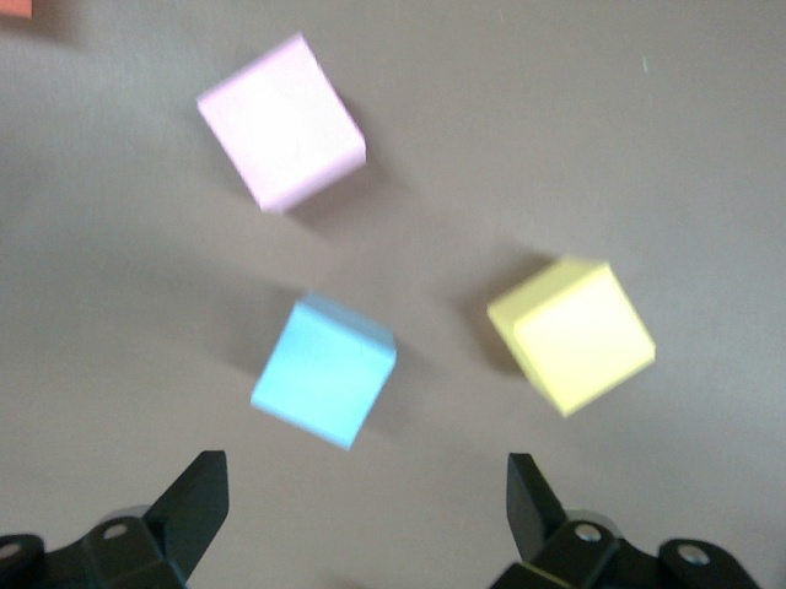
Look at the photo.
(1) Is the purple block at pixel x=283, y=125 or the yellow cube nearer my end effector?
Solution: Closest is the yellow cube.
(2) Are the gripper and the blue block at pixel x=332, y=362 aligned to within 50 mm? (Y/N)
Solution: Y.
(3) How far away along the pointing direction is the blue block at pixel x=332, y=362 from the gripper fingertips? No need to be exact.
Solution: Looks like 91 mm.
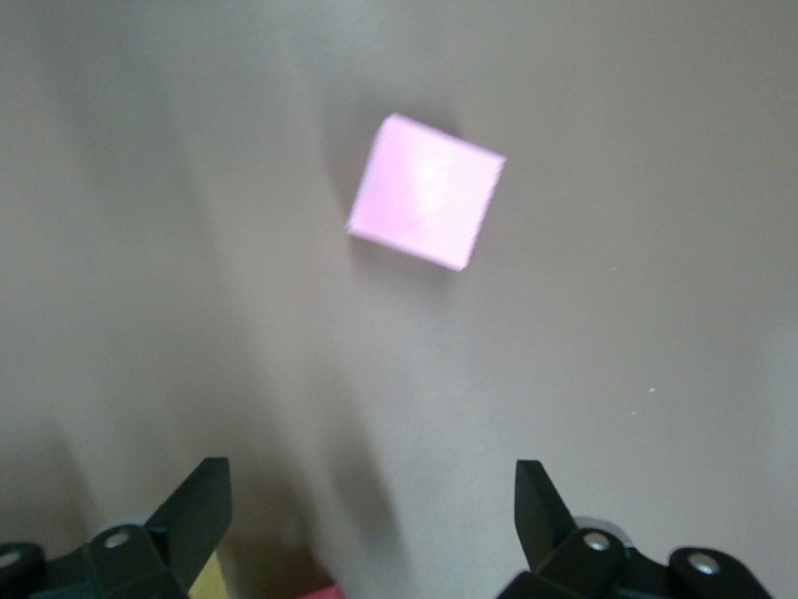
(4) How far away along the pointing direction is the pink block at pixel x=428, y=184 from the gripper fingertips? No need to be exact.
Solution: Looks like 92 mm.
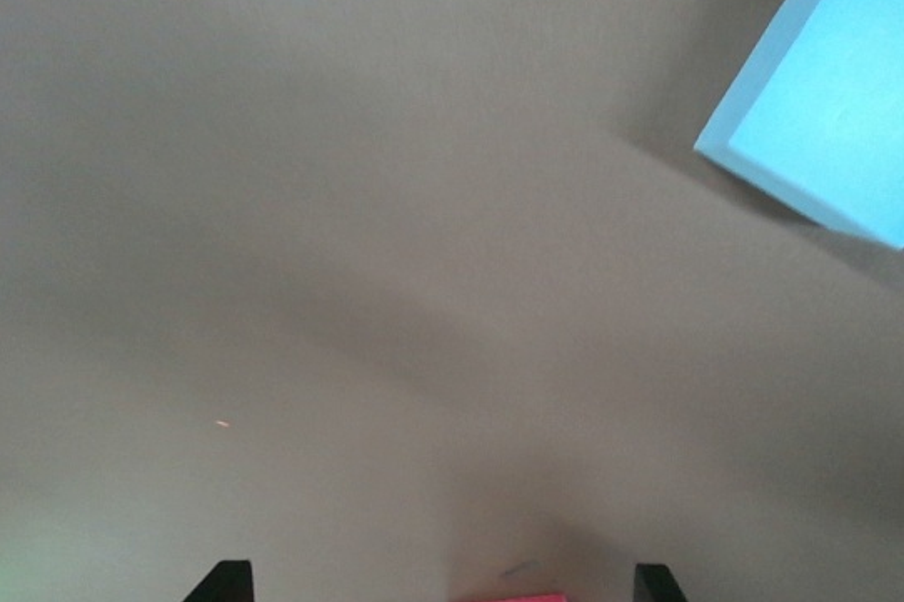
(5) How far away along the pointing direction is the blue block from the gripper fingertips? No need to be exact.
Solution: Looks like 20 mm.
